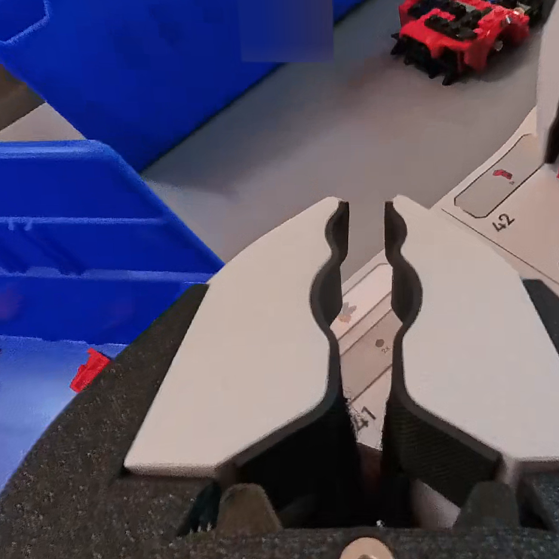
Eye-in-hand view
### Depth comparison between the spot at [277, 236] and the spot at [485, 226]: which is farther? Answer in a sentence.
It would be the spot at [485, 226].

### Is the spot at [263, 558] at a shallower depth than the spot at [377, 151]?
Yes

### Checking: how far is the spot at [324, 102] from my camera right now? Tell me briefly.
Approximately 10.7 inches.

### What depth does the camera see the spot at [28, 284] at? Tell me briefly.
Roughly 7.8 inches.

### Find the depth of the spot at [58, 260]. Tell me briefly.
Around 7.0 inches.

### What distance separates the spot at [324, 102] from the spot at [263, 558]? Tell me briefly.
About 10.1 inches.

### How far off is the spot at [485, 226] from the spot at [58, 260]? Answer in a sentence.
That's roughly 6.3 inches.

